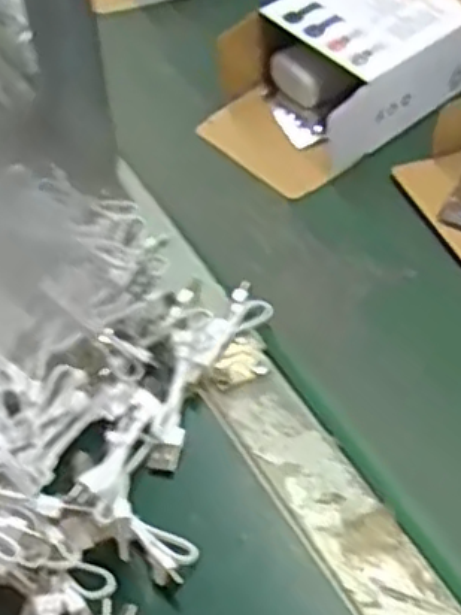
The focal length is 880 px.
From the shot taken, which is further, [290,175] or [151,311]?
[290,175]

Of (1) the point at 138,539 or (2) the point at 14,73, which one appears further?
(2) the point at 14,73

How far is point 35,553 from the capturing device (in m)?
0.363

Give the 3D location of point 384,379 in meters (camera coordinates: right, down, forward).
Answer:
(0.079, 0.037, 0.448)

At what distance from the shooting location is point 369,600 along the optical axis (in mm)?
372

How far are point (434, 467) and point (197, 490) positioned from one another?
115mm

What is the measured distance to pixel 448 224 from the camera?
518mm

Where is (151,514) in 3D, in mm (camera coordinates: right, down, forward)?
(-35, 92, 393)

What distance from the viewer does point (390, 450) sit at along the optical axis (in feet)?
1.389

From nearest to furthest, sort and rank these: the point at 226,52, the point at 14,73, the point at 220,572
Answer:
the point at 220,572, the point at 14,73, the point at 226,52

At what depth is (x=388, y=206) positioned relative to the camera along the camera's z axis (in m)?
0.535

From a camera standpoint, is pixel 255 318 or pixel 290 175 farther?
pixel 290 175

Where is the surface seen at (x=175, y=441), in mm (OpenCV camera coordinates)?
(-26, 63, 416)

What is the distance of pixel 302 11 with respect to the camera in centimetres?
57.8

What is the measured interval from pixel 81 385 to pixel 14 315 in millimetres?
44

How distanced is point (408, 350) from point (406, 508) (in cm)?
9.5

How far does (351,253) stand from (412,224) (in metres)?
0.045

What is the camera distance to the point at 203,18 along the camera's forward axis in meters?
0.700

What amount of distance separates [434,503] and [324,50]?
0.297 metres

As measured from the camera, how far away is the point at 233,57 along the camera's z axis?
1.972 ft

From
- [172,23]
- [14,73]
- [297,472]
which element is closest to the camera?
[297,472]

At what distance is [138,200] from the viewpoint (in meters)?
0.535

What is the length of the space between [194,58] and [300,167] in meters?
0.144
